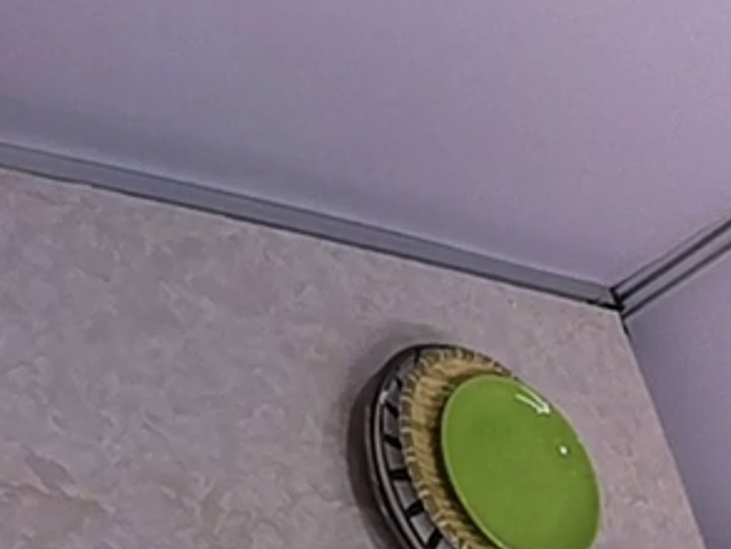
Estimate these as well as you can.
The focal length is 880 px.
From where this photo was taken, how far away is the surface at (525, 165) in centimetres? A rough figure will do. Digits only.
74

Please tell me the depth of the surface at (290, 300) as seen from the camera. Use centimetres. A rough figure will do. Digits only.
62

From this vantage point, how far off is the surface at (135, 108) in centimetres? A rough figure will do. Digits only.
56

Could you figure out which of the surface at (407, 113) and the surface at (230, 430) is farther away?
surface at (407, 113)

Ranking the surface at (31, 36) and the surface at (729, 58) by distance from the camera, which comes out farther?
surface at (729, 58)

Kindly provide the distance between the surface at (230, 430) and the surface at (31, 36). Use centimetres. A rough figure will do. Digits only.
27

